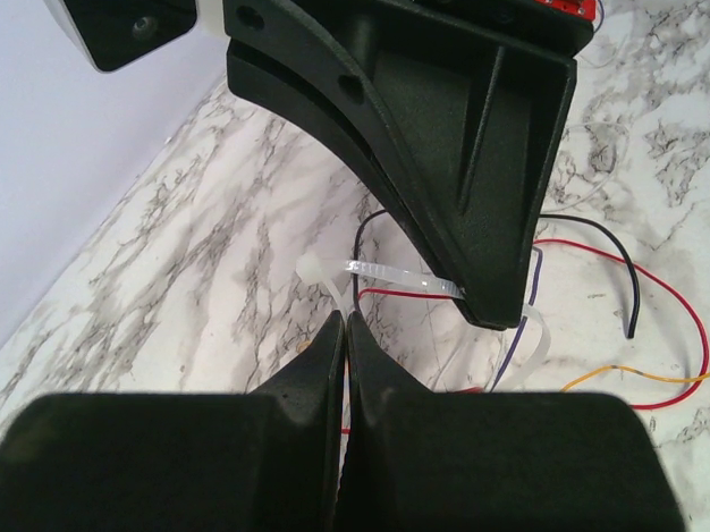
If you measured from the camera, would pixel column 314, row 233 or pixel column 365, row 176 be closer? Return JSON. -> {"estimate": "pixel column 365, row 176"}
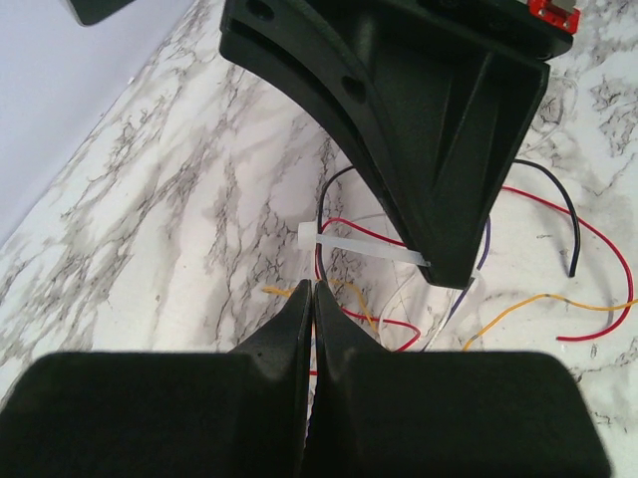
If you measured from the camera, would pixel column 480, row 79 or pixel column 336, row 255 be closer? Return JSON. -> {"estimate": "pixel column 480, row 79"}
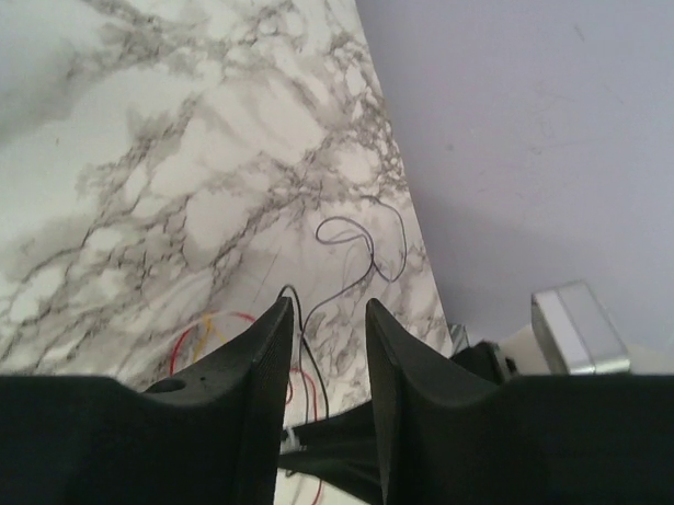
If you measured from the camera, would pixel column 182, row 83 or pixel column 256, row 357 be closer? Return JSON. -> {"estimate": "pixel column 256, row 357"}
